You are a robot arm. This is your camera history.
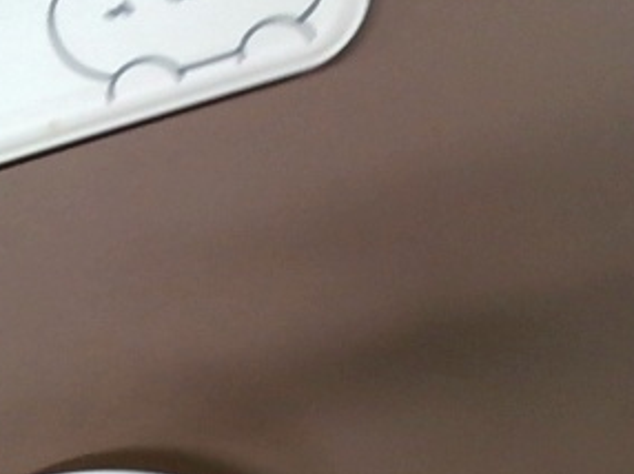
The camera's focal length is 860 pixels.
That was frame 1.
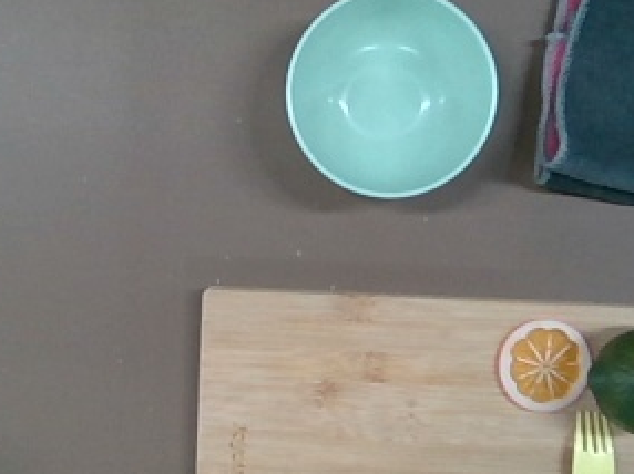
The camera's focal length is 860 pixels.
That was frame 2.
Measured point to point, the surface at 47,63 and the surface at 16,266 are 13cm apart.
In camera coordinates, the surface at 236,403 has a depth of 54cm.
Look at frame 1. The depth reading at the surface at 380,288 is 38cm.
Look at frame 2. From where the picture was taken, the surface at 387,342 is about 54cm away.
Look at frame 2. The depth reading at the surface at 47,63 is 54cm.
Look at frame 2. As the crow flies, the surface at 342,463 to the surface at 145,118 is 25cm.
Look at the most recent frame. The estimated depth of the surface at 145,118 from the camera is 54cm.
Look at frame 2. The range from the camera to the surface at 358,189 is 50cm.
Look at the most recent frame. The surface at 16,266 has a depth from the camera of 55cm.
